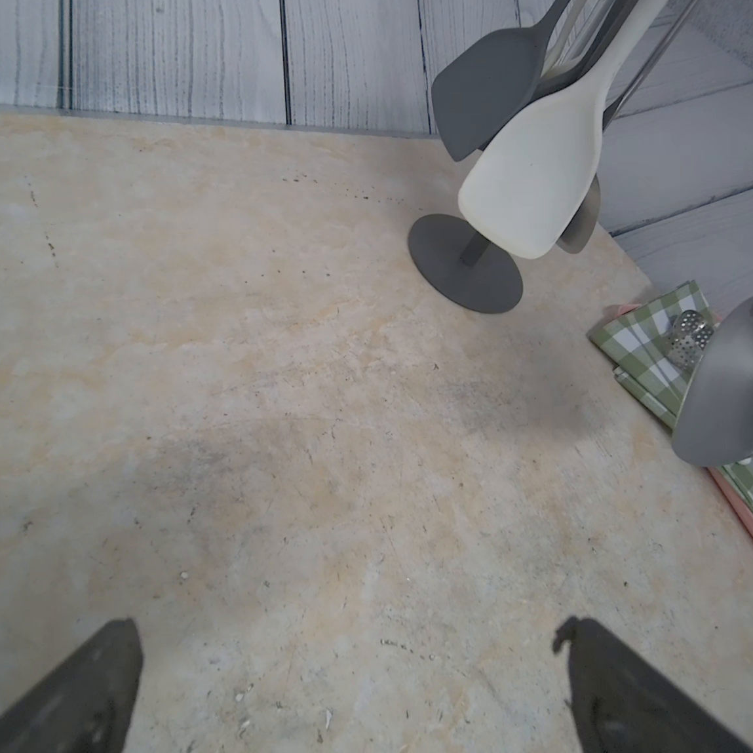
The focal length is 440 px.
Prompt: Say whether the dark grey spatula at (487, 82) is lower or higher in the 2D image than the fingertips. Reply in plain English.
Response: The dark grey spatula at (487, 82) is higher in the 2D image.

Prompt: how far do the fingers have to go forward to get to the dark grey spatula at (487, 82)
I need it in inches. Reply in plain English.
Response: 13.6 inches ahead.

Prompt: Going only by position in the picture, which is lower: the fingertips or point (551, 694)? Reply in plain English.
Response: Point (551, 694) is lower in the picture.

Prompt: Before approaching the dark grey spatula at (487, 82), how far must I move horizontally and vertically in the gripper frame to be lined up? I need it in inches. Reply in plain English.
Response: Go 4.6 inches to the right and 5.1 inches up.

